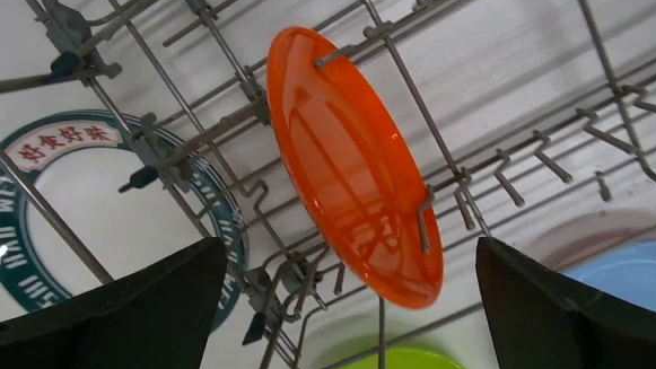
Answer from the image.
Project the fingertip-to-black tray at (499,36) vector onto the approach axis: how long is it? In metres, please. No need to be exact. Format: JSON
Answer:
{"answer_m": null}
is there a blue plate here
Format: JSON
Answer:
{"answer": true}
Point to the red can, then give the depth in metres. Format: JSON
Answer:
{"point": null, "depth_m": null}
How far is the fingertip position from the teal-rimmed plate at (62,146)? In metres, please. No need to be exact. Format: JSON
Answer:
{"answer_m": 0.27}
